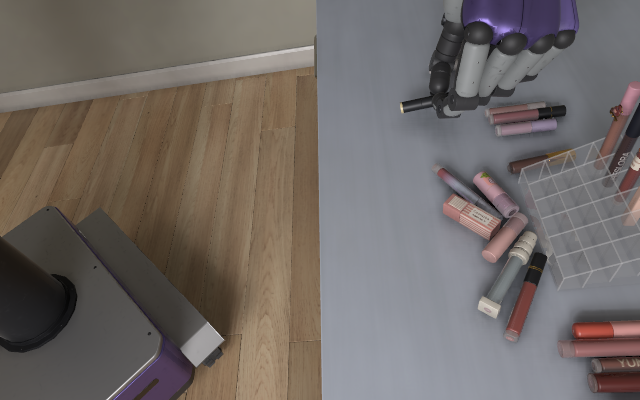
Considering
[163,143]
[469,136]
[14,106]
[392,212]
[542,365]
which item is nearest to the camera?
[542,365]

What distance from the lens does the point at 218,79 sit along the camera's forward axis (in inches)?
83.11

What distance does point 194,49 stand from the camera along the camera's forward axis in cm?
200.2

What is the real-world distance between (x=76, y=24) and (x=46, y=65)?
0.292 metres

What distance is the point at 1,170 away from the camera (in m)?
1.976

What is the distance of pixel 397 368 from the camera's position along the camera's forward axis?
0.462m

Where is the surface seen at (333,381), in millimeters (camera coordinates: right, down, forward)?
(14, 183, 465)

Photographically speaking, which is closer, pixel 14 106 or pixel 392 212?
pixel 392 212

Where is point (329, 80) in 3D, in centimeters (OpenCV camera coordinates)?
(1.6, -19.7, 76.1)

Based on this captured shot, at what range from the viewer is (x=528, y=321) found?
46.9 centimetres

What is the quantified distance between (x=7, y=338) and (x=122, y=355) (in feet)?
0.925

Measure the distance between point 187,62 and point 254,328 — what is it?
1281mm

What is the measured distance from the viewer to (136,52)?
6.596 ft

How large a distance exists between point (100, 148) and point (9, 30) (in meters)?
0.607

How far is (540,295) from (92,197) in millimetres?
1712

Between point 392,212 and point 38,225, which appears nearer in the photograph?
point 392,212

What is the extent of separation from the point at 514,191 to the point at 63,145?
1993 mm

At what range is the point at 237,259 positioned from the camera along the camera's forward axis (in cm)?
149.4

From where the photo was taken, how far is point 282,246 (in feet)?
4.909

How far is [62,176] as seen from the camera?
1887 mm

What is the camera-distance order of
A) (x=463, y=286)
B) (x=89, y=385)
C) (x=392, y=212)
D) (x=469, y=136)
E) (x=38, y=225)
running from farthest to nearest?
(x=38, y=225) → (x=89, y=385) → (x=469, y=136) → (x=392, y=212) → (x=463, y=286)

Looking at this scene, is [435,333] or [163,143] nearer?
[435,333]

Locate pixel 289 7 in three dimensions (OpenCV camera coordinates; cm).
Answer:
(-12.3, -77.4, 185.7)
